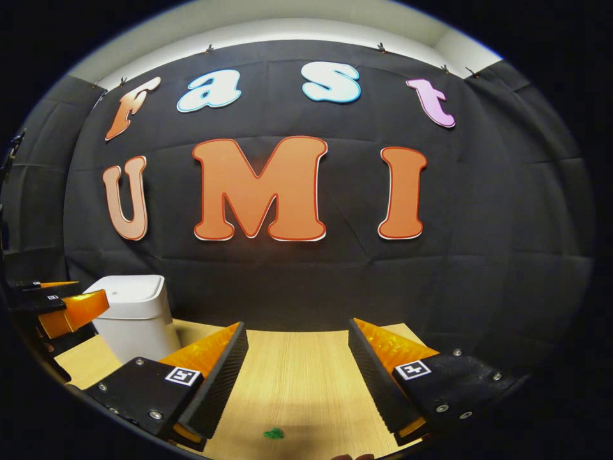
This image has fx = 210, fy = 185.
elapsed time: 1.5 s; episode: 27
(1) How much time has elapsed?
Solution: 1.5 s
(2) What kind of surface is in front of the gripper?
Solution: A light wood-grain tabletop
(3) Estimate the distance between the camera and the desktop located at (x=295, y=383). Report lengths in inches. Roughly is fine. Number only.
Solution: 13
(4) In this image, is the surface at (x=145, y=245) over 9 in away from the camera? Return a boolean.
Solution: True
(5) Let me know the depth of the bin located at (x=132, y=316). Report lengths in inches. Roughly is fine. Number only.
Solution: 10
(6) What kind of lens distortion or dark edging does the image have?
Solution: Fisheye, with black rounded edges
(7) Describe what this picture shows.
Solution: A fisheye view shows black and orange gripper fingers over a light wooden table with a small green scrap on it, a white bin to the left, and colourful letters reading "Fast UMI" on a black cloth behind.
